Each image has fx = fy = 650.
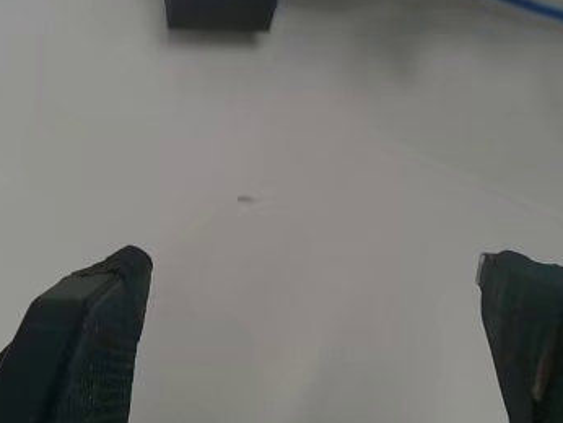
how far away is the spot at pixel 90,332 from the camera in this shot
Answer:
Somewhere near 7.2 centimeters.
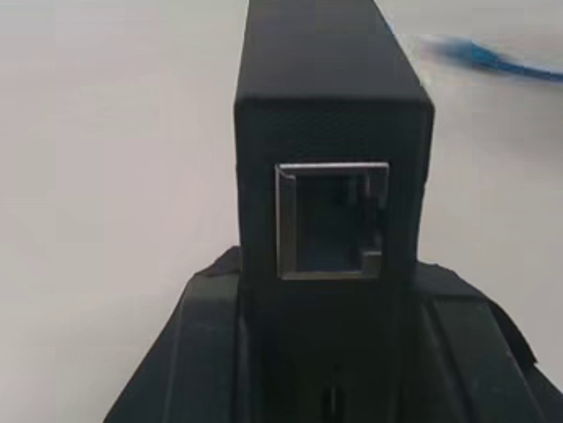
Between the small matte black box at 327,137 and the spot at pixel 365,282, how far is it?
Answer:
Straight line: 1.8 centimeters.
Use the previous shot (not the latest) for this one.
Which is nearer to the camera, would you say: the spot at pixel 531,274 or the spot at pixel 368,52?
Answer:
I'd say the spot at pixel 531,274.
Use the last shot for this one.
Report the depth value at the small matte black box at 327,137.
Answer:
6.9 centimeters from the camera.
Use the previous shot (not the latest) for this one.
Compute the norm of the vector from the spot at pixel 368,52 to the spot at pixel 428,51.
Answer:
They're about 3.1 centimeters apart.
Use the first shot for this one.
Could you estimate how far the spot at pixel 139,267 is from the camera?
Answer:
The spot at pixel 139,267 sits about 9.8 centimeters away.
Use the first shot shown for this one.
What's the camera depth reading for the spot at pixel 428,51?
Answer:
I'd estimate 30.0 centimeters.
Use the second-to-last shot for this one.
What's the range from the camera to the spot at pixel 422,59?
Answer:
Its depth is about 29.5 centimeters.
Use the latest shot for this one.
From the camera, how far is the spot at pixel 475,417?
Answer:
It's about 6.2 centimeters away.
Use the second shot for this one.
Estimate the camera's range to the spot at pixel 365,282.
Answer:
Approximately 7.5 centimeters.
